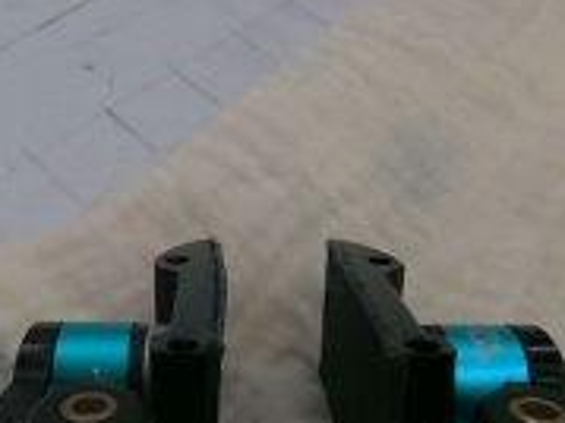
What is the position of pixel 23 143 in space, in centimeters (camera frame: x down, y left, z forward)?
(-1.4, 5.3, 13.6)

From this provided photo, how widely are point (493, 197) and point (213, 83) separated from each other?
64 mm

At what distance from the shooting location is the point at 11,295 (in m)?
0.11

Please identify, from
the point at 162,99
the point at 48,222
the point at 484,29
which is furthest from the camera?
the point at 484,29

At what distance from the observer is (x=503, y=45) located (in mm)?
175

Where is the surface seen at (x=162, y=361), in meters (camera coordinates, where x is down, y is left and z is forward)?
(0.016, 0.013, 0.071)

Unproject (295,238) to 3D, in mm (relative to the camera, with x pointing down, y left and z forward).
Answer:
(5, -2, 115)

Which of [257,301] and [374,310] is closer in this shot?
[374,310]

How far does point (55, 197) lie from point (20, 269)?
0.059 feet

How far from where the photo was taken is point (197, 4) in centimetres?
17.2

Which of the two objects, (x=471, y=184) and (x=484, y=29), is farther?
(x=484, y=29)

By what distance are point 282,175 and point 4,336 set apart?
0.06 m

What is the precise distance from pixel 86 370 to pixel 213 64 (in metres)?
0.10

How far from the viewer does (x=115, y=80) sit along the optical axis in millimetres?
151

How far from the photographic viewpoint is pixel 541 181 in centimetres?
13.9

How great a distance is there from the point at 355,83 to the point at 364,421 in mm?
93

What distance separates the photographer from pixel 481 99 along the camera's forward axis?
0.16 meters

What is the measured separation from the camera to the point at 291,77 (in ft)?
0.52

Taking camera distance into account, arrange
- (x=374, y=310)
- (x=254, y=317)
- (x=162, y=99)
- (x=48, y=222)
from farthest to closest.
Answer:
(x=162, y=99) → (x=48, y=222) → (x=254, y=317) → (x=374, y=310)

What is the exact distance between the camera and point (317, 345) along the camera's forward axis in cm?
10.2

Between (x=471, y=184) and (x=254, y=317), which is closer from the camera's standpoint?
(x=254, y=317)

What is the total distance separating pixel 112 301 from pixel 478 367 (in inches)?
2.03

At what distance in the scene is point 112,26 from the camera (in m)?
0.16
